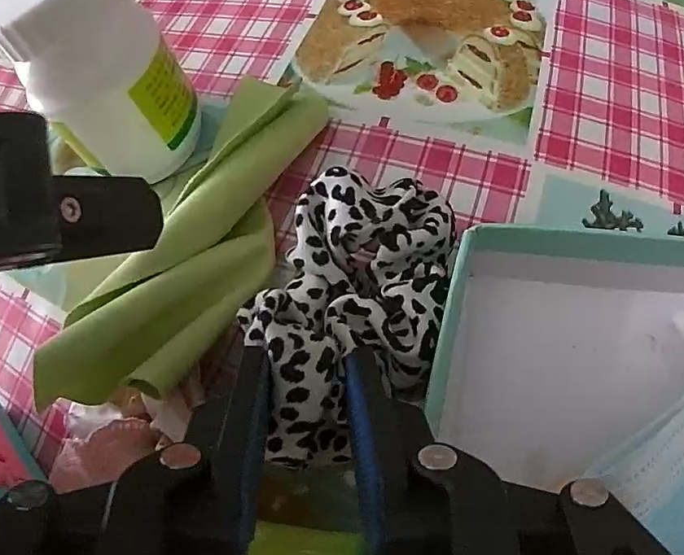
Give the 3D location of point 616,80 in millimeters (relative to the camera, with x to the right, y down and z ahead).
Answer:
(123, -83, 184)

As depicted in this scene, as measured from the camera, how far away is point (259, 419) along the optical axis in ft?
0.321

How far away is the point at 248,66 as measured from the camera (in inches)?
8.78

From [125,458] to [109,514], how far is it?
0.223 ft

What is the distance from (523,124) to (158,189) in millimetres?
156

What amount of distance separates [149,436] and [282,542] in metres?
0.046

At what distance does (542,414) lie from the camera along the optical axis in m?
0.139

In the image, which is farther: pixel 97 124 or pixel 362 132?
pixel 362 132

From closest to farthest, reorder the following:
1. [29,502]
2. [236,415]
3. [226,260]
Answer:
1. [29,502]
2. [236,415]
3. [226,260]

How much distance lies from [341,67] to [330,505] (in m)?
0.178

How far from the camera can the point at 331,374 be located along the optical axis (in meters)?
0.119

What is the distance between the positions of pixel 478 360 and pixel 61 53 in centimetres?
16.4

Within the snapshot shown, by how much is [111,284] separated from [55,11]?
8.7 cm

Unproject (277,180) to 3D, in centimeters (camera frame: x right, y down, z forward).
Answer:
(-2.5, -3.8, 19.2)

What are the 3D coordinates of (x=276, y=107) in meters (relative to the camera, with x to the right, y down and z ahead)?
(-0.025, -0.065, 0.182)

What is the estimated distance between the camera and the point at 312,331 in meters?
0.125

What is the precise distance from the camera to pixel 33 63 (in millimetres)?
130

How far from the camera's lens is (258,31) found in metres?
0.232

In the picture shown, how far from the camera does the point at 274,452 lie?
0.118 m

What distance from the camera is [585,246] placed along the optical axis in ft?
0.443

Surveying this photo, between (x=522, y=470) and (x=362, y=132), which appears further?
(x=362, y=132)

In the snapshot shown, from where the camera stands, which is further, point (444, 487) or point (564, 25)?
point (564, 25)

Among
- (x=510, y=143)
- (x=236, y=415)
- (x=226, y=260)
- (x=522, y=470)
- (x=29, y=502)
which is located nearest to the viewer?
(x=29, y=502)
